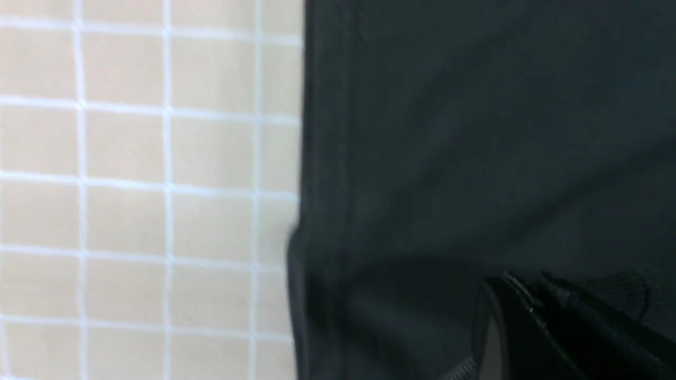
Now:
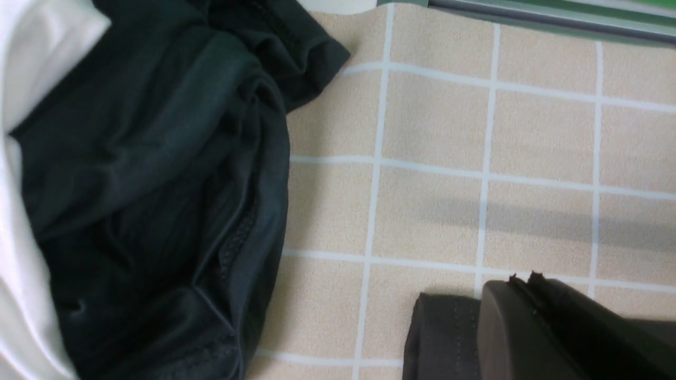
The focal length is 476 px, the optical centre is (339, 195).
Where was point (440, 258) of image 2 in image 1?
out of view
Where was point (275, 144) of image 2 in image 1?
out of view
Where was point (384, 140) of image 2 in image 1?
out of view
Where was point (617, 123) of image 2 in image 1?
out of view
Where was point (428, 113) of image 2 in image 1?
out of view
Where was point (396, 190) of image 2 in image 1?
out of view
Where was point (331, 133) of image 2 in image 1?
out of view
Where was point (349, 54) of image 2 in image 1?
out of view
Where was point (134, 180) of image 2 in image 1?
out of view
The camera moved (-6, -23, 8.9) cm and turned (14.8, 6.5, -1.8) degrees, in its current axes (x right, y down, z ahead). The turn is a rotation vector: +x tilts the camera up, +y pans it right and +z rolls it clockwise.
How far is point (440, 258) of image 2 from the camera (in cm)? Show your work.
In image 1: out of view, so can't triangulate
Depth ≈ 19.0 cm
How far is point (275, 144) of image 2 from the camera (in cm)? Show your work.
In image 1: out of view, so can't triangulate
Depth ≈ 16.6 cm
